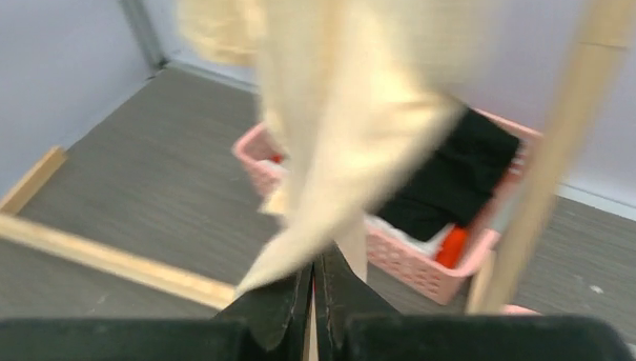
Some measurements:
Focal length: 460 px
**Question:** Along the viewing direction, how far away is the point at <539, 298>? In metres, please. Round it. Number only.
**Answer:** 0.46

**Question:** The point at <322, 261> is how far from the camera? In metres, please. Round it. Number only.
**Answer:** 0.12

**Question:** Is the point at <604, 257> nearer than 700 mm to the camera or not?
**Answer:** Yes

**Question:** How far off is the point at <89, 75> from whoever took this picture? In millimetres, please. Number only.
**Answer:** 748

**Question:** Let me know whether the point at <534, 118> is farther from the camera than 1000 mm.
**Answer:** No

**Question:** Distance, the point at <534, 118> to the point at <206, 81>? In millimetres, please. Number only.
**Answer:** 504

